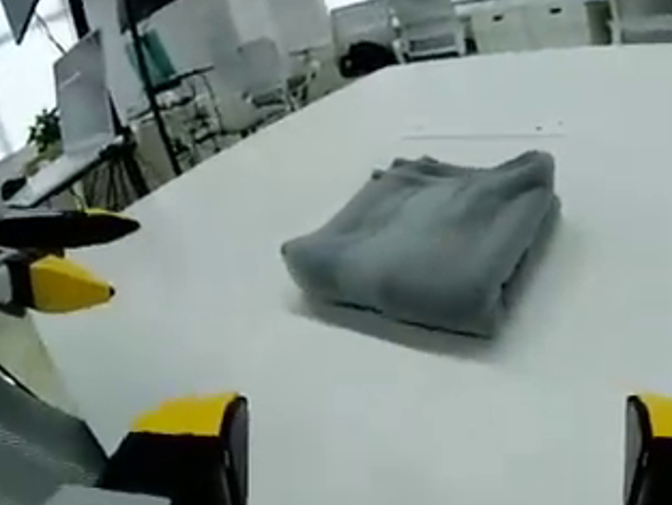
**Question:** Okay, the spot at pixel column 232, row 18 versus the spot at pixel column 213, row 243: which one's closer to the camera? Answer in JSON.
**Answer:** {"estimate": "spot at pixel column 213, row 243"}

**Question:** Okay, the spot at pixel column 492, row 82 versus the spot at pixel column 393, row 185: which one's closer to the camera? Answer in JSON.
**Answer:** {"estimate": "spot at pixel column 393, row 185"}

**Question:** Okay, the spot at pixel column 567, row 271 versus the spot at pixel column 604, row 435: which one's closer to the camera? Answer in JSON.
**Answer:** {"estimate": "spot at pixel column 604, row 435"}

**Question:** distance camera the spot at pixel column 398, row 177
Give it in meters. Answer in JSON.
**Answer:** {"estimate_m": 0.430}

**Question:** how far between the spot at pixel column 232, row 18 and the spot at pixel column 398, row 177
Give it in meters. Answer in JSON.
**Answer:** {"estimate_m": 4.898}

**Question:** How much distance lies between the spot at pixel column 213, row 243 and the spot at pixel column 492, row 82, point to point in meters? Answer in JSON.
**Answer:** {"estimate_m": 0.621}

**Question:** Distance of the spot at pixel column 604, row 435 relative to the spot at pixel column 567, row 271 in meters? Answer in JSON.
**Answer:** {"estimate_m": 0.144}

